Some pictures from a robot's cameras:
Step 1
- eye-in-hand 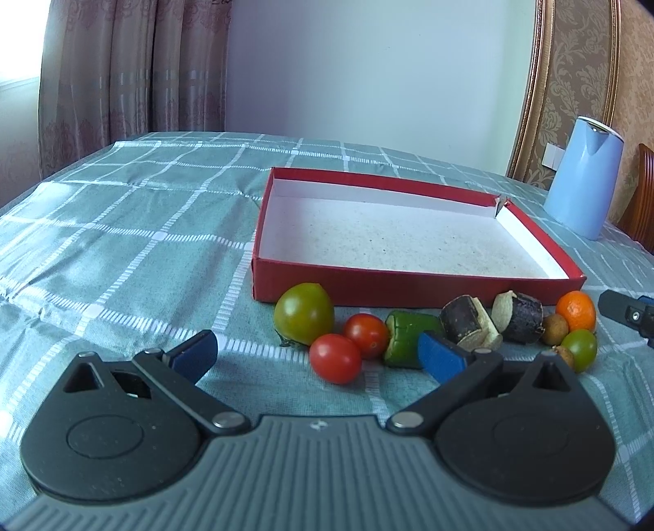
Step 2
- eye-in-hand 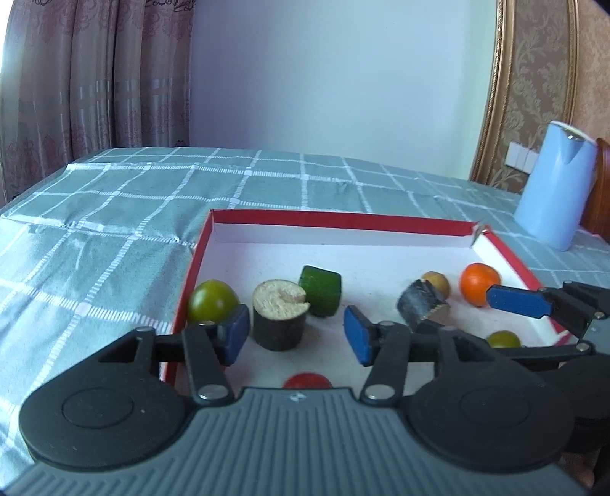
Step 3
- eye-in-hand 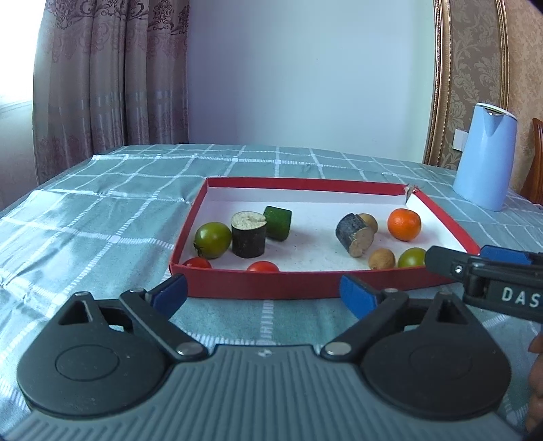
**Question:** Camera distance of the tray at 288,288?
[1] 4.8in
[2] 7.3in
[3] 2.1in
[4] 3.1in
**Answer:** [2]

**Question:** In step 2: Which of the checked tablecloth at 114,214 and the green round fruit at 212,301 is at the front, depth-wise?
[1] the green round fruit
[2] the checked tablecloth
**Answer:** [1]

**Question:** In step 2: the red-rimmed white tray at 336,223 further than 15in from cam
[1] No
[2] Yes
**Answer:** [1]

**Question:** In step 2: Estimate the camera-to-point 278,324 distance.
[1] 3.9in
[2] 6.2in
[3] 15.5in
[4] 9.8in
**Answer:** [2]

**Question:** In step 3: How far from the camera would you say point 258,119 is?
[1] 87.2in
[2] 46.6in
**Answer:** [2]

